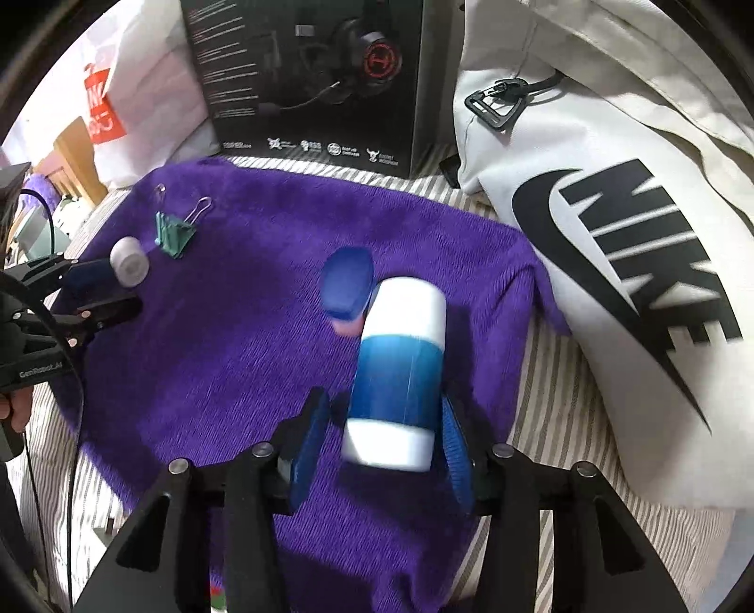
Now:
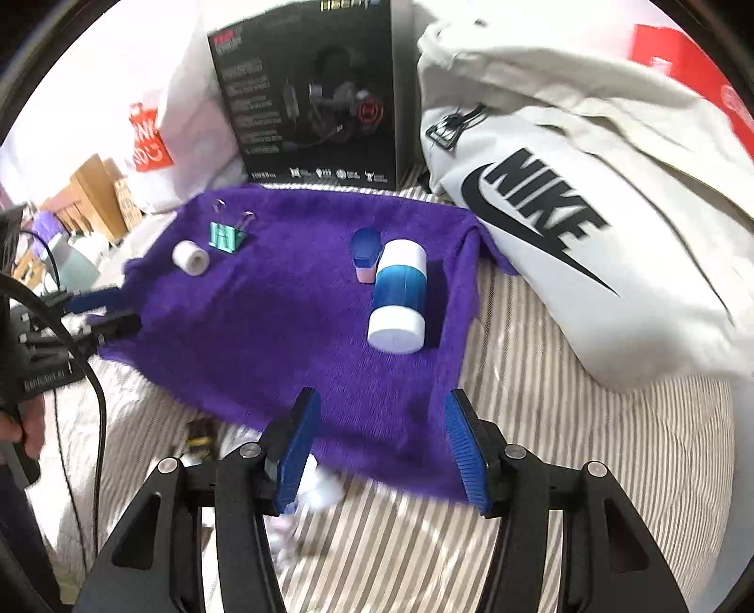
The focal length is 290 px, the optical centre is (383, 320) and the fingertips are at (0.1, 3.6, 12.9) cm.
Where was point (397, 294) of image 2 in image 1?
[392, 396]
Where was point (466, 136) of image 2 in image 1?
[531, 116]
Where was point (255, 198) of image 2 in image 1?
[213, 180]
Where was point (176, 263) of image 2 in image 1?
[112, 267]
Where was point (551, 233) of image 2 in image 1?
[655, 317]
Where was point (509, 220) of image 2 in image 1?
[592, 274]
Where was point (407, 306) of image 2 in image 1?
[408, 422]
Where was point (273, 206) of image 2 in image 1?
[235, 192]
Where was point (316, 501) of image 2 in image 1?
out of view
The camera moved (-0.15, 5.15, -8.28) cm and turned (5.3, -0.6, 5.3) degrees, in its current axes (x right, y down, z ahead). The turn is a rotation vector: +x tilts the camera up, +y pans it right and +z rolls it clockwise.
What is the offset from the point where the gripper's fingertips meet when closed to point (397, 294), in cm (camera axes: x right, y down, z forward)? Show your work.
Same point in image 1: (392, 396)
Lens distortion: small
With the camera's turn undone = (392, 396) rotated by (-5.3, 0.6, -5.3) degrees = (404, 424)
Parallax in y = 424 - 294 = 130 px
Pixels from centre = 424 - 320 = 104 px
Depth = (focal length · move down - pixels from centre · move ahead) / parallax = (290 · 5.15 - 104 · (-8.28)) / 130 = (1493.5 - (-861.12)) / 130 = 2354.62 / 130 = 18.1 cm
Right of the camera = (x - centre x) · depth / focal length = (397 - 383) · 18.1 / 290 = 0.9 cm
Down from the camera = (y - centre y) · depth / focal length = (294 - 320) · 18.1 / 290 = -1.6 cm
From the fingertips = (right, down, depth) - fingertips = (0.9, -1.6, 18.1) - (0.1, 3.6, 12.9) = (0.8, -5.2, 5.2) cm
Between the fingers? no
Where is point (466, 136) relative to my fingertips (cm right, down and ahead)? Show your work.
Same point in image 1: (531, 116)
Lens distortion: too large to triangulate
Estimated depth ≈ 19.7 cm
Right of the camera ≈ 6.8 cm
Down from the camera ≈ -15.1 cm
From the fingertips = (right, down, depth) - fingertips = (6.8, -15.1, 19.7) - (0.1, 3.6, 12.9) = (6.7, -18.7, 6.8) cm
Between the fingers? no
